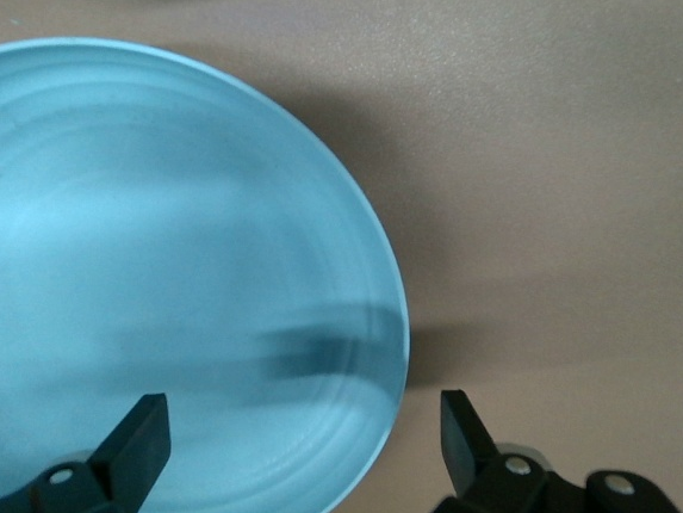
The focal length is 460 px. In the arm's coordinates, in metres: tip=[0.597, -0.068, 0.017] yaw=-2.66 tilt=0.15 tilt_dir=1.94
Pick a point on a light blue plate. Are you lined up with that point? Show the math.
Light blue plate: pixel (160, 234)
Spot straight below the gripper: (309, 367)
Error right in the image ≈ -0.055 m
Error up in the image ≈ 0.055 m
Image right, in the arm's axes = (cos(yaw), sin(yaw)) = (cos(-2.66), sin(-2.66)) = (-0.886, -0.463)
Image up, in the arm's axes = (-sin(yaw), cos(yaw)) = (0.463, -0.886)
Move = error right · image right + error up · image up = -0.055 · (-0.886, -0.463) + 0.055 · (0.463, -0.886) = (0.074, -0.023) m
New position = tip + move = (0.597, -0.068) + (0.074, -0.023) = (0.671, -0.091) m
Distance to move = √(0.074² + (-0.023)²) = 0.077 m
Lined up (within 0.02 m)? 0.077 ≥ 0.02, so no
